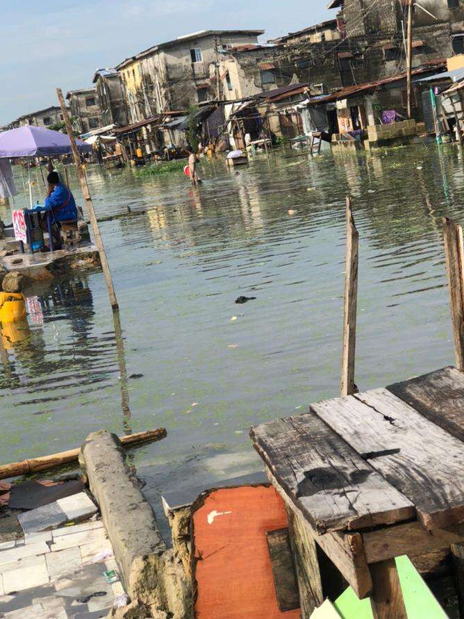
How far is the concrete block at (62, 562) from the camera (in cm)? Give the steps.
Edge pixels: (47, 567), (81, 559)
Real size ≈ 17.8 cm
Apparent size = √((81 - 47)² + (567 - 559)²) = 35 px
Focal length ≈ 890 px
Depth = focal length · real size / apparent size = 890 · 17.8 / 35 = 452.6 cm
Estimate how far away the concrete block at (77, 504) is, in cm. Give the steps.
Edge pixels: (62, 512), (94, 501)
Real size ≈ 19.8 cm
Apparent size = √((94 - 62)² + (512 - 501)²) = 34 px
Depth = focal length · real size / apparent size = 890 · 19.8 / 34 = 518.3 cm
